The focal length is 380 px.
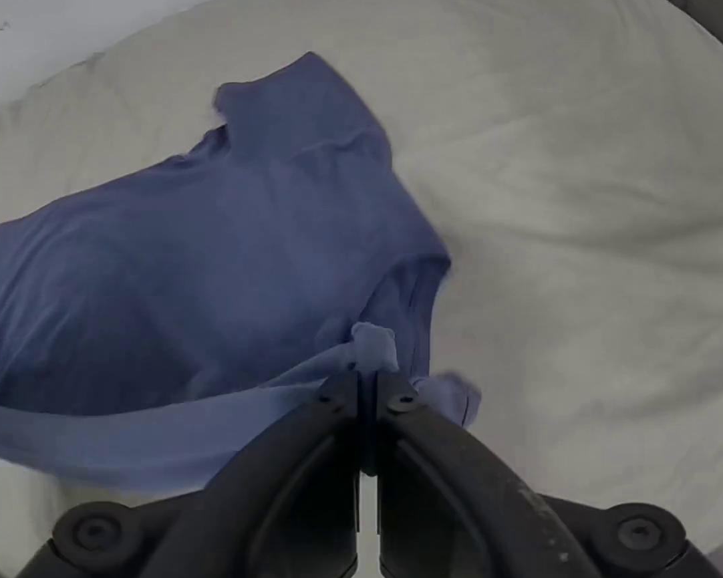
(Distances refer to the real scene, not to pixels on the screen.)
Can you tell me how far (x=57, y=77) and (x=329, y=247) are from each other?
44.33 inches

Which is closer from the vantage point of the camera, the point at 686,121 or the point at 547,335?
the point at 547,335

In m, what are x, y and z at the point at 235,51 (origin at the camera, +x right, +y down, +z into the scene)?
(-0.209, -0.370, 0.503)

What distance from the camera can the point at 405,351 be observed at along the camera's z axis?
243 millimetres

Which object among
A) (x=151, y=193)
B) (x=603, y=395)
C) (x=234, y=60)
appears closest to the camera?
(x=603, y=395)

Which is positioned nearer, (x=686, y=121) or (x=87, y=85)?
(x=686, y=121)

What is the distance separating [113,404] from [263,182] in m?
0.24

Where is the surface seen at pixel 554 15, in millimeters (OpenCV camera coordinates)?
(266, -361, 375)

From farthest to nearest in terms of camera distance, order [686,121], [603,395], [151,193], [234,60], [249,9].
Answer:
[249,9]
[234,60]
[151,193]
[686,121]
[603,395]

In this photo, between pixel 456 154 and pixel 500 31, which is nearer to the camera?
pixel 456 154

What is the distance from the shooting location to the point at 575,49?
336 millimetres

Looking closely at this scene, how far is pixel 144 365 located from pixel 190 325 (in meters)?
0.06

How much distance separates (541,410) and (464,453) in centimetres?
17.8

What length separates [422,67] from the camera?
37.8 cm

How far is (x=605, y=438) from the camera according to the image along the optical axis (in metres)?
0.20

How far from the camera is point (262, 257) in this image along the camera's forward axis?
30.6 cm

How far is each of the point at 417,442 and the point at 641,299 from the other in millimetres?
238

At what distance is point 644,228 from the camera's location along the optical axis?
24.2 centimetres

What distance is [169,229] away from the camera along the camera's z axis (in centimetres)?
34.0

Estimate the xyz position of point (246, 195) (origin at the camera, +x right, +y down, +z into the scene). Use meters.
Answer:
(-0.109, -0.084, 0.336)

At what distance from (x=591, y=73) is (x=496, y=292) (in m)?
0.28

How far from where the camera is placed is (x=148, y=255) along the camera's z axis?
0.33 m

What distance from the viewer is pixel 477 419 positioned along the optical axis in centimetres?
22.8
